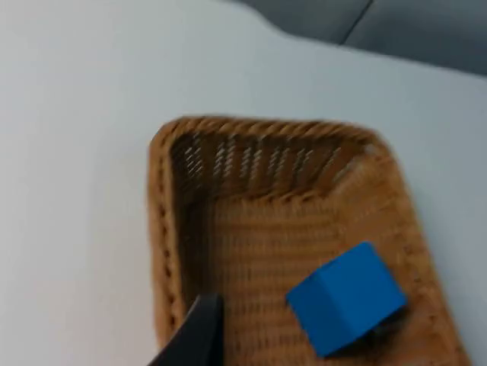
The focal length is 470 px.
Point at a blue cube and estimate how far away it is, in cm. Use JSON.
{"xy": [346, 297], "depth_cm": 30.7}
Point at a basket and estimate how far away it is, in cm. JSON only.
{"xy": [259, 128], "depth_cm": 34.4}
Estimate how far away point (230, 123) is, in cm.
33.8
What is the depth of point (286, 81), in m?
0.47
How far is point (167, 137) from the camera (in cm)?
31.5
